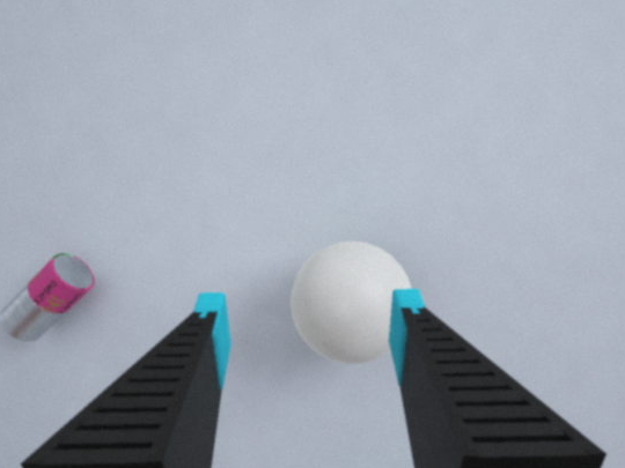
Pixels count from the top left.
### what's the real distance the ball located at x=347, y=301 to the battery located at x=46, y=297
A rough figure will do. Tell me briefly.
Somewhere around 22 cm.

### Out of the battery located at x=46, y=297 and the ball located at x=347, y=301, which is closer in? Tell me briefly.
It's the ball.

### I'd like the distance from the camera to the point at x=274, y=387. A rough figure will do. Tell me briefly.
32 cm from the camera.

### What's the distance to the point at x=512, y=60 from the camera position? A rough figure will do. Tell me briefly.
About 27 cm from the camera.

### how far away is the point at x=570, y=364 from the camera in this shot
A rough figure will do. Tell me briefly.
I'd estimate 28 cm.

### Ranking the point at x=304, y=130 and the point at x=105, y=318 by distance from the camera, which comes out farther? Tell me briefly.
The point at x=105, y=318 is more distant.

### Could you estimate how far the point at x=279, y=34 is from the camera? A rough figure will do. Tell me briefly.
Around 31 cm.

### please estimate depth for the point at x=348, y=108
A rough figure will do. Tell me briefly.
Its depth is about 30 cm.

